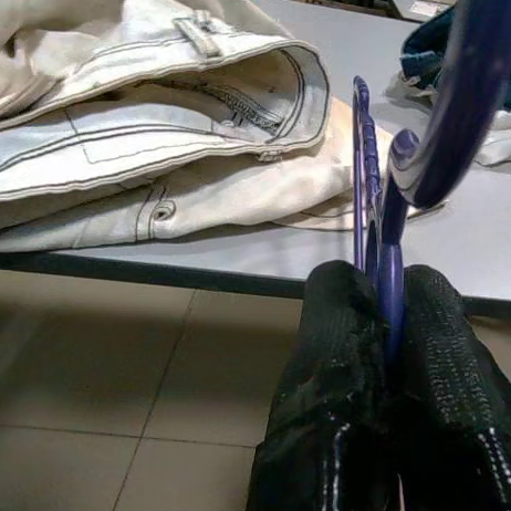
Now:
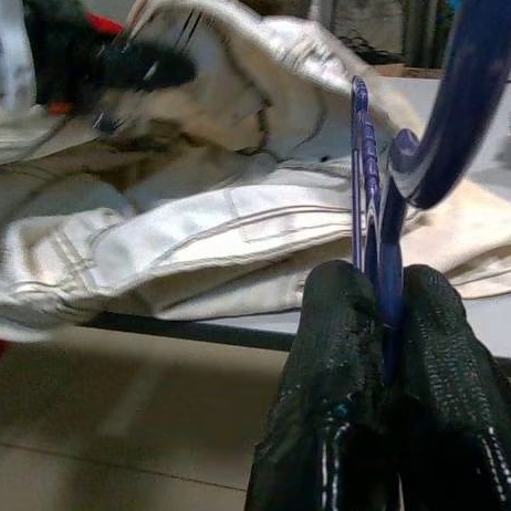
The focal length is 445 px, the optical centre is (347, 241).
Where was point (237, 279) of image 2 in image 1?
[79, 206]
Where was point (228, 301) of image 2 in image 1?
[68, 230]
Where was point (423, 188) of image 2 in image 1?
on the gripper
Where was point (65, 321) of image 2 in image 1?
out of view
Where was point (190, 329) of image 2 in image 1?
[23, 262]
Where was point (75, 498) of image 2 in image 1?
out of view
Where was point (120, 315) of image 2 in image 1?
out of view
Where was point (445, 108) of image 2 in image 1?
on the gripper
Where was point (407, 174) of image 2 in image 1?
on the gripper
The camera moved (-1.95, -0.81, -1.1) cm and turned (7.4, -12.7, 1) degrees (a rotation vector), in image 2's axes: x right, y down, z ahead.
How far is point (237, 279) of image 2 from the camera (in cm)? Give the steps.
In image 1: (79, 206)
Lens distortion: small
With the camera's turn undone = (79, 206) rotated by (-7.4, 12.7, -1) degrees = (200, 268)
Disparity in x = 200 - 237 = -37 px
Pixels from centre = 200 - 347 = -147 px
Depth = (focal length · move right - pixels from centre · move ahead) / disparity = (445 · (-1.95) - (-147) · (-1.1)) / (-37) = (-867.75 - 161.7) / (-37) = -1029.45 / (-37) = 27.8 cm
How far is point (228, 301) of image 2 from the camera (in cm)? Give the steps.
In image 1: (68, 230)
Lens distortion: small
With the camera's turn undone = (68, 230) rotated by (-7.4, 12.7, -1) degrees = (190, 290)
Disparity in x = 190 - 228 = -38 px
Pixels from centre = 190 - 347 = -157 px
Depth = (focal length · move right - pixels from centre · move ahead) / disparity = (445 · (-1.95) - (-157) · (-1.1)) / (-38) = (-867.75 - 172.7) / (-38) = -1040.45 / (-38) = 27.4 cm
